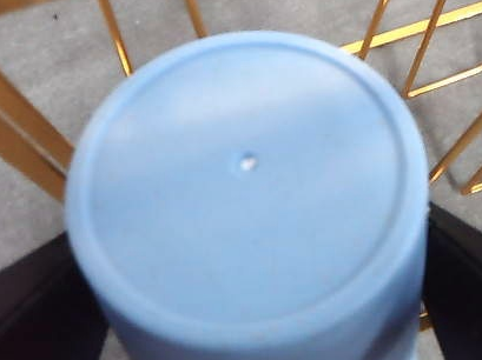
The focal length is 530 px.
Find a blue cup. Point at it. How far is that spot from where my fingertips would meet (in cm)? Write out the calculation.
Where the fingertips would meet: at (267, 214), depth ~ 13.3 cm
Blue cup: at (248, 188), depth ~ 8.3 cm
Ahead = object depth - fingertip depth = 8.3 - 13.3 = -5.0 cm
Right of the fingertips ~ -0.3 cm
Down from the fingertips ~ -1.4 cm
Straight-line distance = sqrt(ahead**2 + right**2 + down**2) = sqrt((-5.0)**2 + (-0.3)**2 + (-1.4)**2) = 5.2 cm
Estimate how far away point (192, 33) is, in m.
0.28
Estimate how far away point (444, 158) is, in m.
0.24
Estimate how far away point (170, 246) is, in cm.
7.9
